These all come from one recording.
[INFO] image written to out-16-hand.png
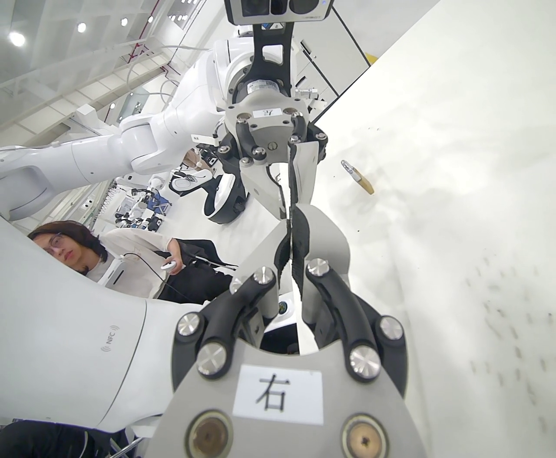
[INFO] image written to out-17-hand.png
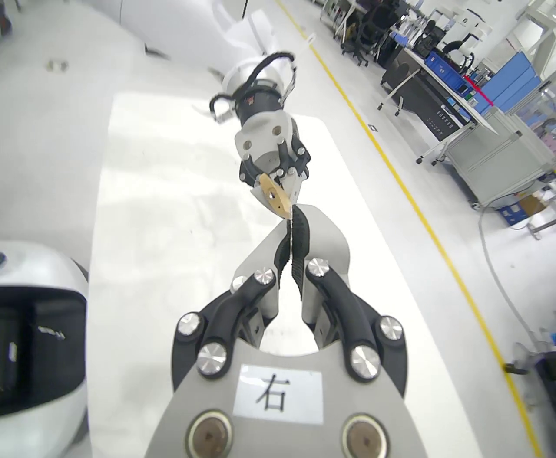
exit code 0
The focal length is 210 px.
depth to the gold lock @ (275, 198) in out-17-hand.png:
20.2 cm
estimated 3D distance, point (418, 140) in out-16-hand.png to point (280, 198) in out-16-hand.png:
27.0 cm
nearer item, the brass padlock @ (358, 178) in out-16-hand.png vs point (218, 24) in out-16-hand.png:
the brass padlock @ (358, 178) in out-16-hand.png
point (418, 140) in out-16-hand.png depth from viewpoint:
29.2 cm
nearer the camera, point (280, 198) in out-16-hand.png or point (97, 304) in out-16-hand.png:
point (280, 198) in out-16-hand.png
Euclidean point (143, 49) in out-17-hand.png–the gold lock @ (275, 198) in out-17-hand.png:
267.3 cm
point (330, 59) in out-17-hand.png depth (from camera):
353.9 cm
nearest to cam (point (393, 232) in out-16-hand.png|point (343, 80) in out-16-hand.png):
point (393, 232) in out-16-hand.png
